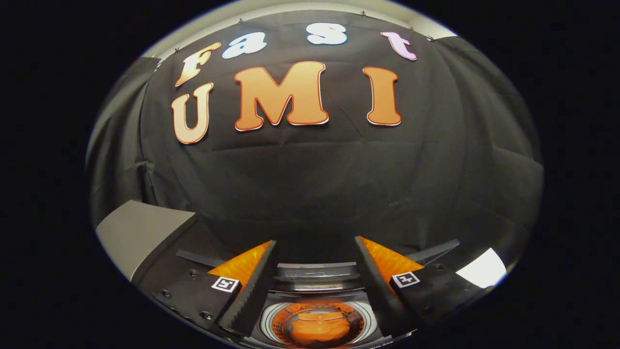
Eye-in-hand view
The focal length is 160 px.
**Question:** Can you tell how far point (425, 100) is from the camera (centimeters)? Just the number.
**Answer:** 52.5

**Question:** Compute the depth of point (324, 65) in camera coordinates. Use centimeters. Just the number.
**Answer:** 48.2

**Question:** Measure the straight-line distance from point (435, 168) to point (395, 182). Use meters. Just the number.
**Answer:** 0.273

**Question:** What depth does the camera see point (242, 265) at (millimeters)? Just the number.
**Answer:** 89

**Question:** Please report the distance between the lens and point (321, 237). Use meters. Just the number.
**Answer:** 0.732

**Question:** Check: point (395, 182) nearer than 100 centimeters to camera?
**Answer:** Yes.

